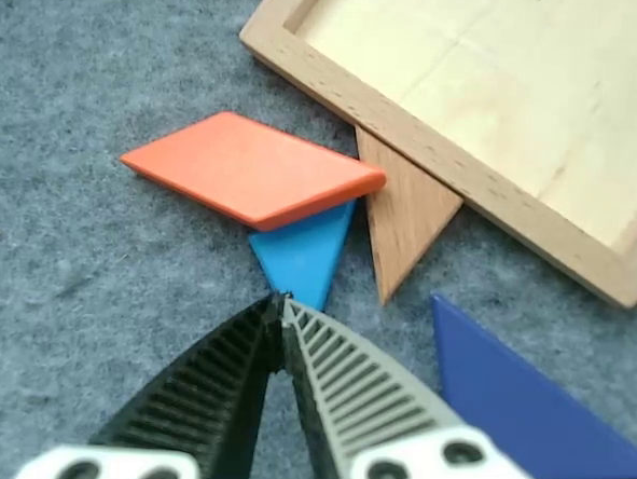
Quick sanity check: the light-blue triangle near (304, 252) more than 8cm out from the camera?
Yes.

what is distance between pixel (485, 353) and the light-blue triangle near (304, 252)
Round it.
Around 5cm.

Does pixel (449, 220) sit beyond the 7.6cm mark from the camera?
Yes.

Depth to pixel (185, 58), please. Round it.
14cm from the camera.

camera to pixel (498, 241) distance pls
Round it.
The camera is 13cm from pixel (498, 241).

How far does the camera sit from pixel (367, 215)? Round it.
13cm from the camera.

